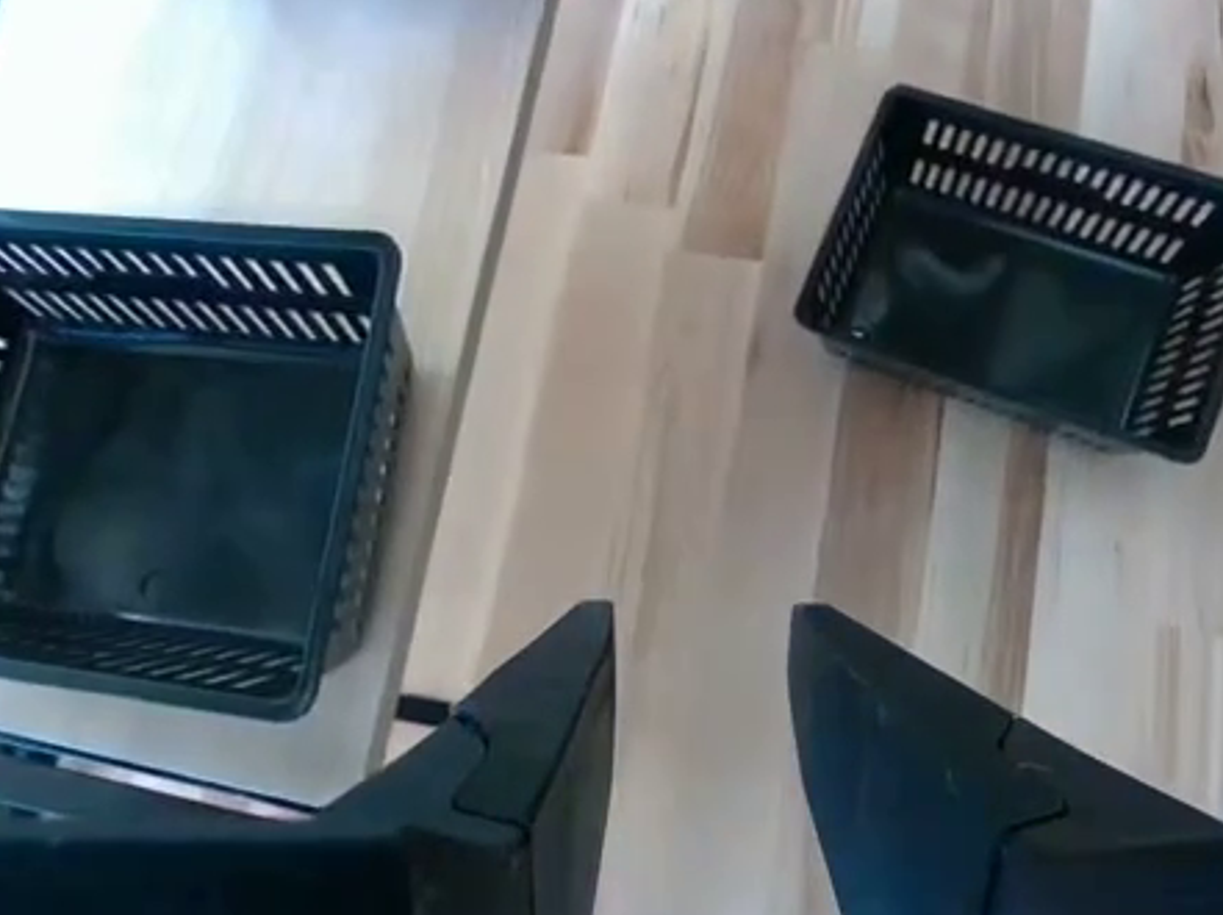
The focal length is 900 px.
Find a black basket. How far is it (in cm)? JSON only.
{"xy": [70, 456], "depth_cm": 26.1}
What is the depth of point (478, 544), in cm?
40.1
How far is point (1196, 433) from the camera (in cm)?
32.2
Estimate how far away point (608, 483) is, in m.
0.40
